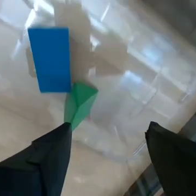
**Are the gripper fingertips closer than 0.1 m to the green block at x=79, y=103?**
yes

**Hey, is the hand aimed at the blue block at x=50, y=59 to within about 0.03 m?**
no

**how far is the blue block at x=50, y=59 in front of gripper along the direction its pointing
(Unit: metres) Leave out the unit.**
0.054

